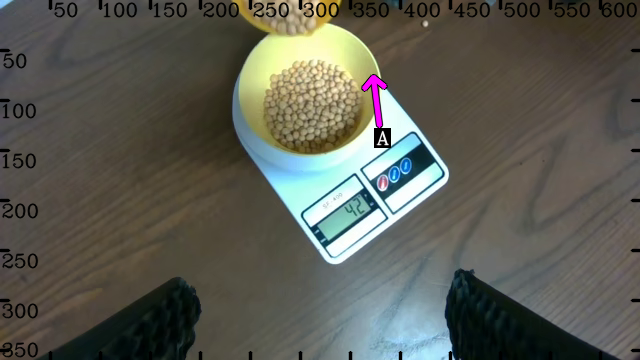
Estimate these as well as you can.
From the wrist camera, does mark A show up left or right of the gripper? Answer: right
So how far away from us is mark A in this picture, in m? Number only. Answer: 0.275
